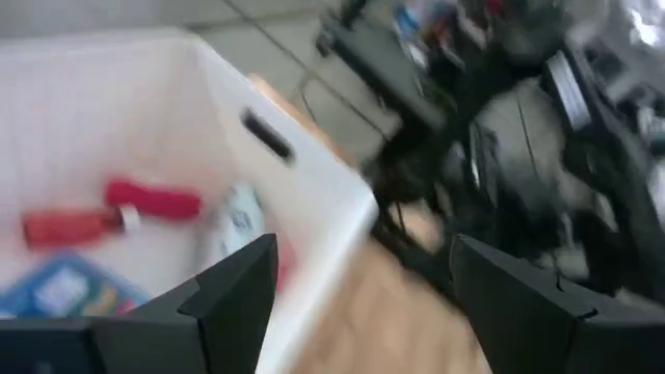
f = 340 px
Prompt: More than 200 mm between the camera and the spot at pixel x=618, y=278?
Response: Yes.

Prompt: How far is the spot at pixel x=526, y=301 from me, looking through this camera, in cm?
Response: About 7.0 cm.

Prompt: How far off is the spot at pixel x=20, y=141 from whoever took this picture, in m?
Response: About 0.274 m.

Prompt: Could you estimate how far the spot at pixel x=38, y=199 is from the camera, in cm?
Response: About 32.2 cm.

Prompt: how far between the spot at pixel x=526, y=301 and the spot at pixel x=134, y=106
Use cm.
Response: About 38.5 cm.

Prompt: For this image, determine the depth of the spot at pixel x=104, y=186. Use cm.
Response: About 38.3 cm.

